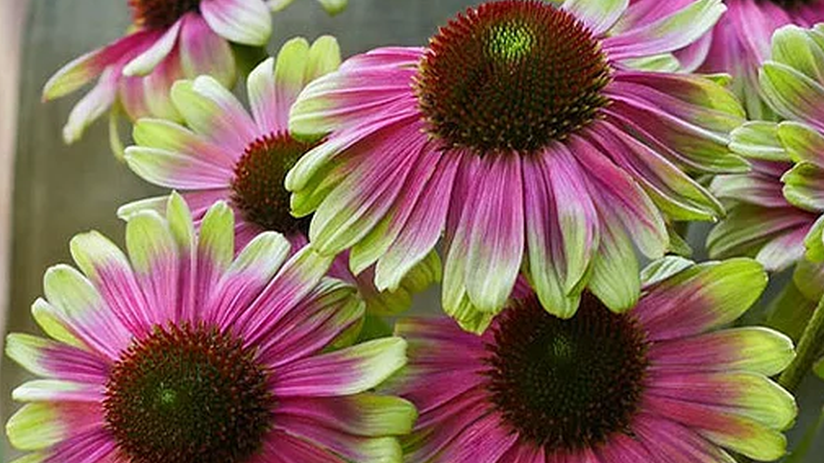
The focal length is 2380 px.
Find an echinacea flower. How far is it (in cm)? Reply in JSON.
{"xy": [518, 150], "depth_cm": 50.2}
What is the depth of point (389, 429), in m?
0.50
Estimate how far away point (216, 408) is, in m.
0.51
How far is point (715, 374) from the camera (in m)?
0.52
